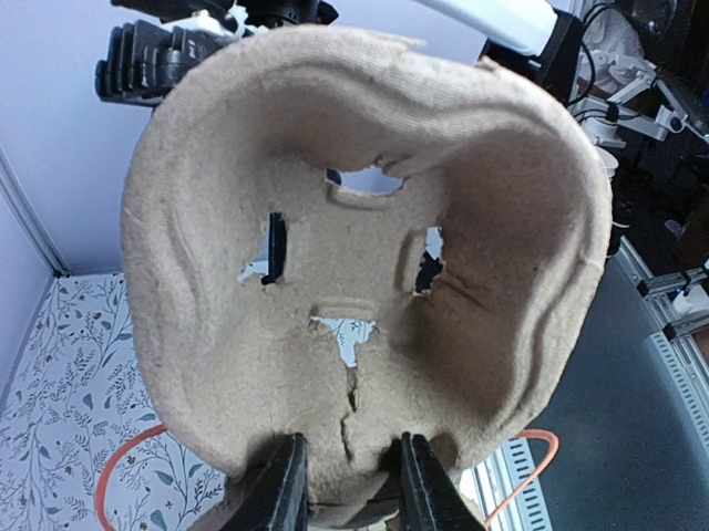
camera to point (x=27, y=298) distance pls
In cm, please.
Roughly 57.2 centimeters from the viewpoint.
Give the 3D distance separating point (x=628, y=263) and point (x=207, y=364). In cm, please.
roughly 87.1 centimeters
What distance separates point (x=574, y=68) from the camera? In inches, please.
The depth is 11.2 inches.
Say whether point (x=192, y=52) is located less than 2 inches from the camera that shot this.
No.
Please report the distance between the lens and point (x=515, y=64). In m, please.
About 0.315 meters from the camera.
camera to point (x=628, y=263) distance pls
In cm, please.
Somewhere near 67.3 centimeters.
